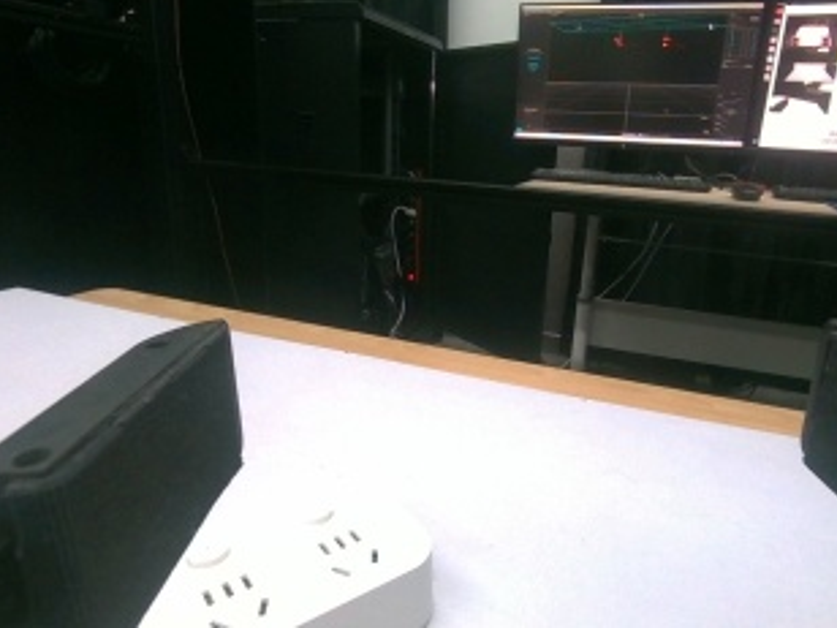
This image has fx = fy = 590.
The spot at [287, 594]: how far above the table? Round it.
1 in

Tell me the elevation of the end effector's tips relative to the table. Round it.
6 in

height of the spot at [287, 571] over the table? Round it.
1 in

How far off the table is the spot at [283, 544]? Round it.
1 in

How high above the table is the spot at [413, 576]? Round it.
1 in

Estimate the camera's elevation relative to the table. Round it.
7 in

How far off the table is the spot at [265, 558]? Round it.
1 in

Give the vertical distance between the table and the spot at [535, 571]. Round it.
0 in

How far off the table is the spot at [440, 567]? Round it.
0 in

